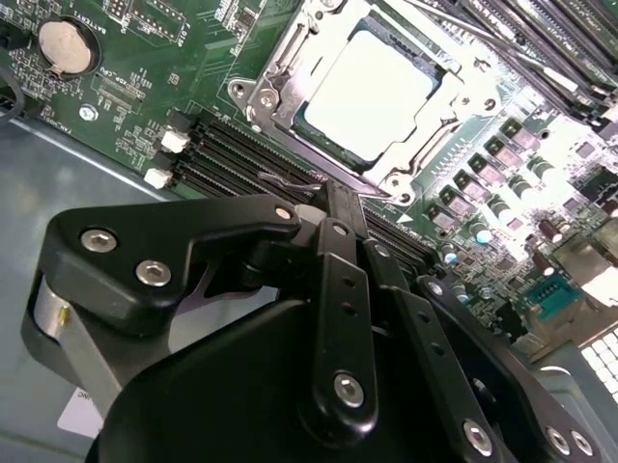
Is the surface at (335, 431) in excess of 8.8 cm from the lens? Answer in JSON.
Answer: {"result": false}
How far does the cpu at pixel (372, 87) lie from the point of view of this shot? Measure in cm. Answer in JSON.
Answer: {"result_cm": 15.7}
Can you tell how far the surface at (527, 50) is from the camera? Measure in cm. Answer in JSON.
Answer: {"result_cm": 15.4}
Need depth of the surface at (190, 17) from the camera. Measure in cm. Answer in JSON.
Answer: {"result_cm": 15.2}
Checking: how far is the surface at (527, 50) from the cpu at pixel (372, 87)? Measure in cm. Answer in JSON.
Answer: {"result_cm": 6.5}
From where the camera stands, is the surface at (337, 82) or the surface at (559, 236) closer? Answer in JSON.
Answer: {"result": "surface at (337, 82)"}
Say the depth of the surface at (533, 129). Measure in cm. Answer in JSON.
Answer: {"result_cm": 17.4}
